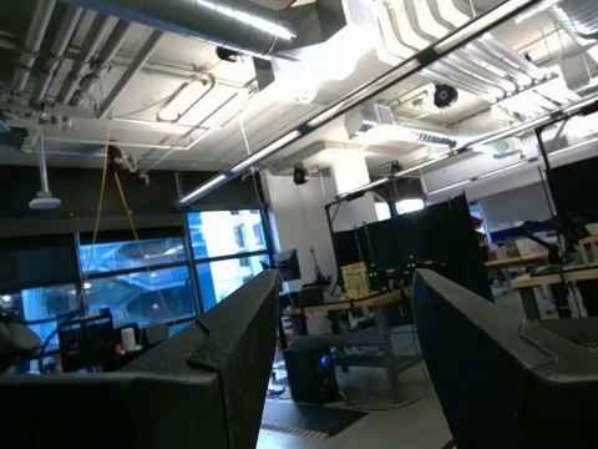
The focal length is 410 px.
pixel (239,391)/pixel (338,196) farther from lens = pixel (338,196)
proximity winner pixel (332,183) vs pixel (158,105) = pixel (158,105)
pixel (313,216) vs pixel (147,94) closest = pixel (147,94)
